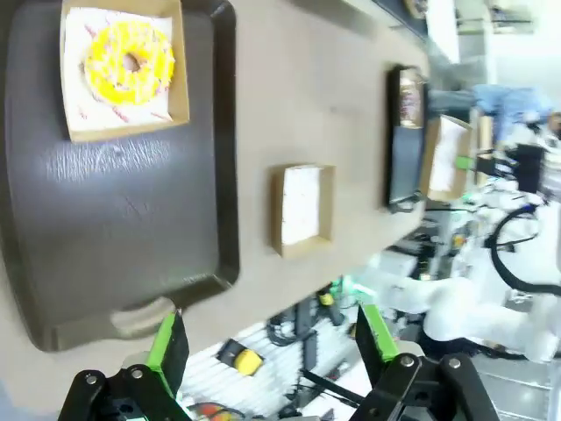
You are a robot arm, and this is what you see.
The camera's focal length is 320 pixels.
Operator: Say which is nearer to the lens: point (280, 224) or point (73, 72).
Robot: point (73, 72)
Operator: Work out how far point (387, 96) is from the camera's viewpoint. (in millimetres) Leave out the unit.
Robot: 716
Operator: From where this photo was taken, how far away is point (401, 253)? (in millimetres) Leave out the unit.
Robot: 2571
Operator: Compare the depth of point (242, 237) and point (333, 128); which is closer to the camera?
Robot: point (242, 237)
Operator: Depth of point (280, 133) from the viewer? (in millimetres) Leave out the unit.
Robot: 481
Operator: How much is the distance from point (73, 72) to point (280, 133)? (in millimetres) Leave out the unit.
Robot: 315
